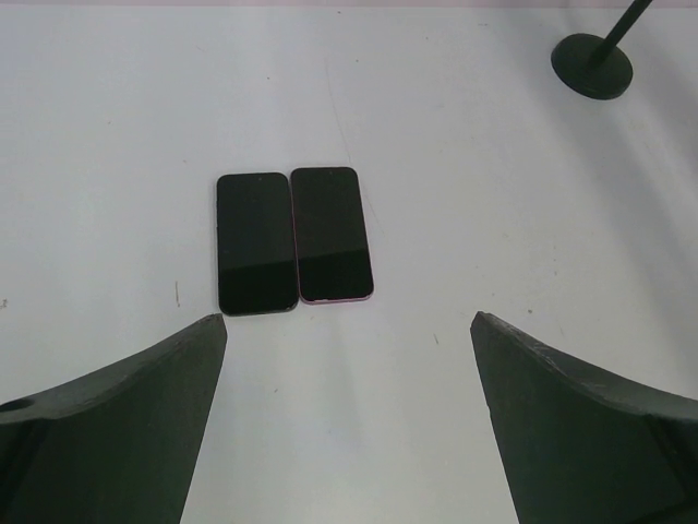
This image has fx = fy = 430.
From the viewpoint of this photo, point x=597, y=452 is seven centimetres away.
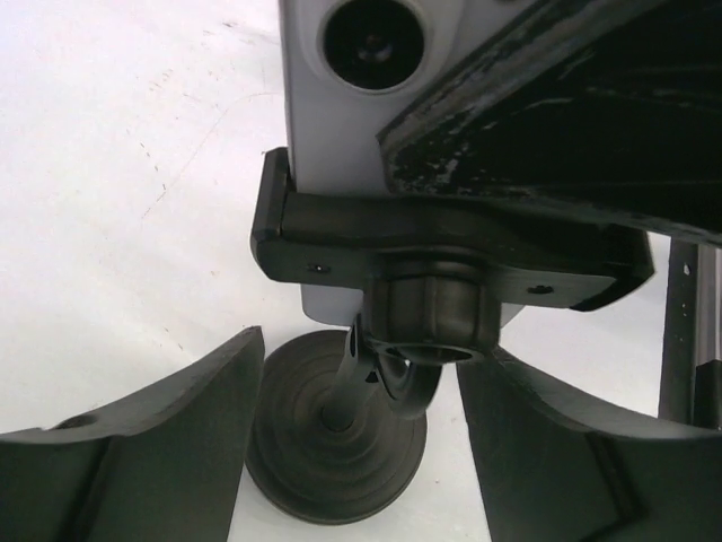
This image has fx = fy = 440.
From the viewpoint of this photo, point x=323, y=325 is thirty centimetres away.
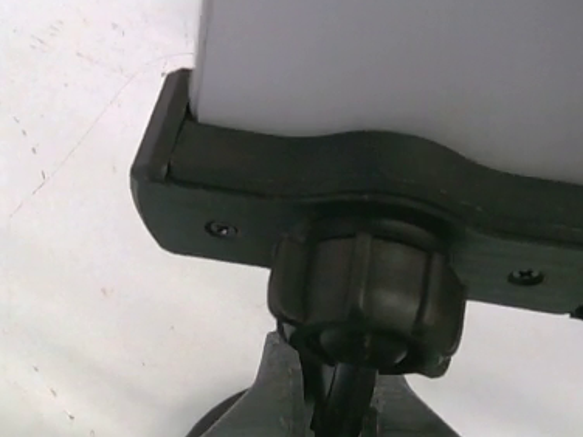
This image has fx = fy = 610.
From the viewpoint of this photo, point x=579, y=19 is seven centimetres away.
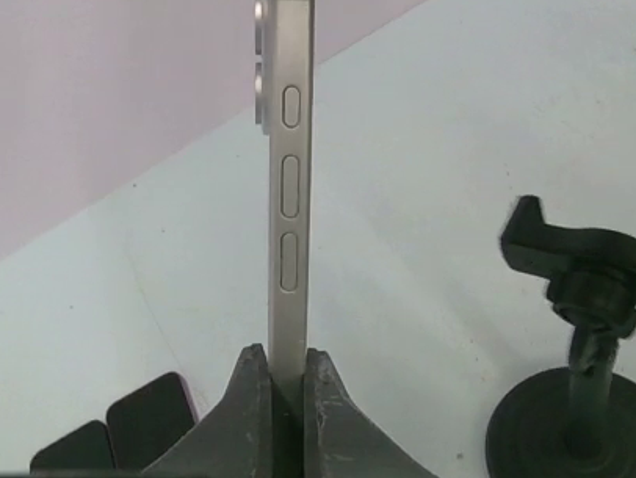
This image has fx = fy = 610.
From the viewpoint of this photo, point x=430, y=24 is seventy-two centimetres away.
